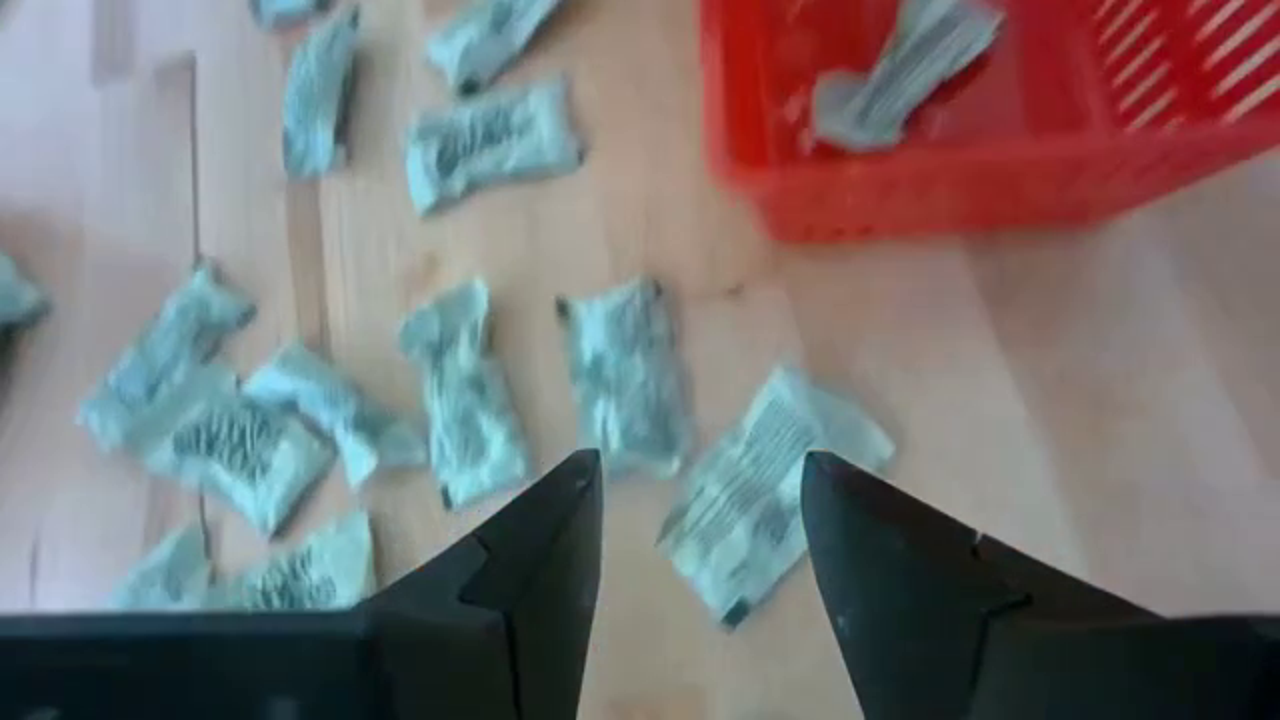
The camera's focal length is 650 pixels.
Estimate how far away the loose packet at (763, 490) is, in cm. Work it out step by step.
Real size ≈ 5.9 cm
Edge pixels: (684, 577), (847, 398)
Size in pixels = sqrt((847 - 684)^2 + (577 - 398)^2) = 242 px
Depth = focal length * real size / size in pixels = 650 * 5.9 / 242 = 15.8 cm
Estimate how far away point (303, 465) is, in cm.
17.7
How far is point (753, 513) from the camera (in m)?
0.158
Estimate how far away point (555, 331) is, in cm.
18.0
